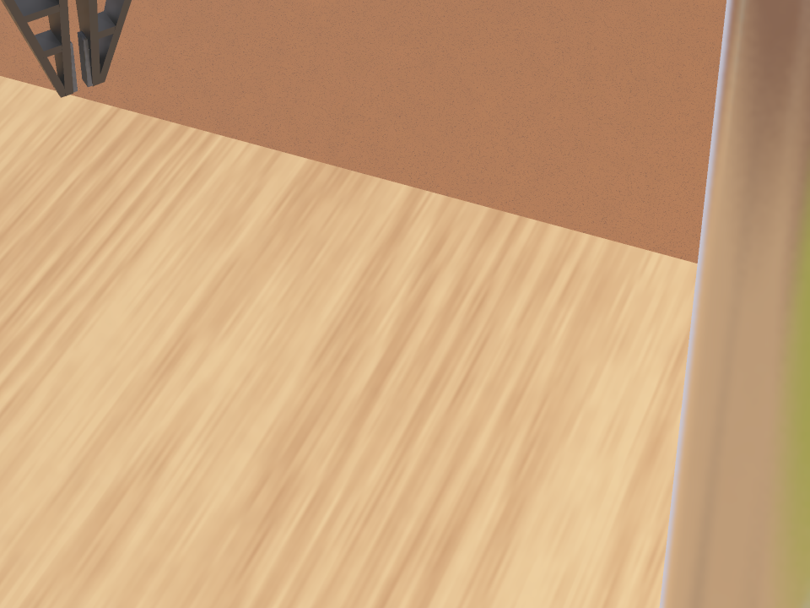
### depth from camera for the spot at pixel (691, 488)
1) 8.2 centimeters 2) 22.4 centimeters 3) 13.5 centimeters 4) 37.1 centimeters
2

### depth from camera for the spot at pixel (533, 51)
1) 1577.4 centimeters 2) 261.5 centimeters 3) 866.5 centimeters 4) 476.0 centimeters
2

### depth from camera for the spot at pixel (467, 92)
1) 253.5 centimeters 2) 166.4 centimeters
1

